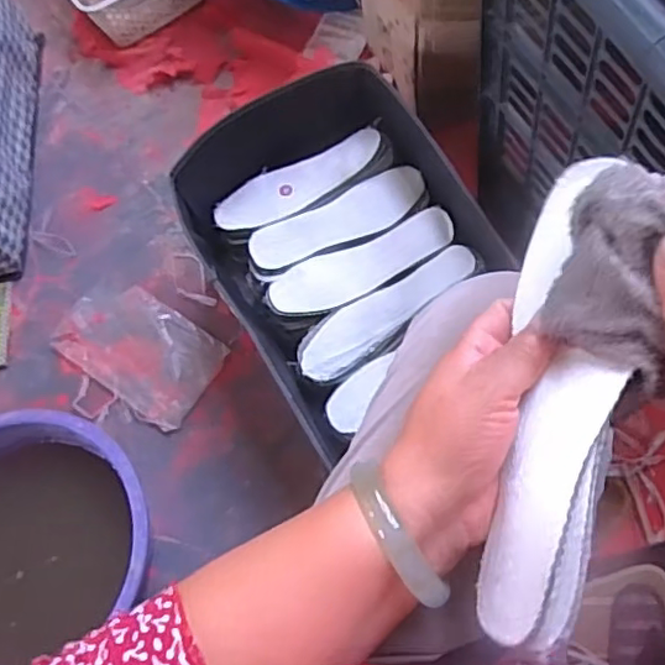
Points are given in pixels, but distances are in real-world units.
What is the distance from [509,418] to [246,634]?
146 mm

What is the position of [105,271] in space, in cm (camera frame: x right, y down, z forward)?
(-30.0, -8.2, 98.2)

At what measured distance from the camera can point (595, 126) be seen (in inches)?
21.99

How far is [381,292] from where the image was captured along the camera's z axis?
0.785 meters

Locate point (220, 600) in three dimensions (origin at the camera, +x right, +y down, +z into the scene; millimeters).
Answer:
(-47, 116, 308)

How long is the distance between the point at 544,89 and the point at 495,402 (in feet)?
1.329

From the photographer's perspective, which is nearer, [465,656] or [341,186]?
[465,656]

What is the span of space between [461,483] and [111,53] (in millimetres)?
1030

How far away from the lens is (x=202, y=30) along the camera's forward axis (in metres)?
1.105

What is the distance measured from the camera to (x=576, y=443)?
0.291m

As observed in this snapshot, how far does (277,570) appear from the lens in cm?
30.8

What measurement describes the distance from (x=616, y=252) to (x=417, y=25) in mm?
611

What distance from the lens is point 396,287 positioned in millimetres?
783

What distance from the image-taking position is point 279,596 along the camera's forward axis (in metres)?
0.301

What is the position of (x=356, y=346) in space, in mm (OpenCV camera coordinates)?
(29, 16, 764)

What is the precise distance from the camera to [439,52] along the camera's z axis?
2.708 ft

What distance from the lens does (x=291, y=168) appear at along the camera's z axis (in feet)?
2.875

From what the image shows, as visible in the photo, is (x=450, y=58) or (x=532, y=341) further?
(x=450, y=58)

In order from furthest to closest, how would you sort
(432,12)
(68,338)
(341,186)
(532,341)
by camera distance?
(68,338) → (341,186) → (432,12) → (532,341)

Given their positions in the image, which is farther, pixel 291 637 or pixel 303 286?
pixel 303 286

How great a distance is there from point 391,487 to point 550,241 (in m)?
0.148

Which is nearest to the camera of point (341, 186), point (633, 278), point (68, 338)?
point (633, 278)

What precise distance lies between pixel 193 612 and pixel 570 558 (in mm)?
162
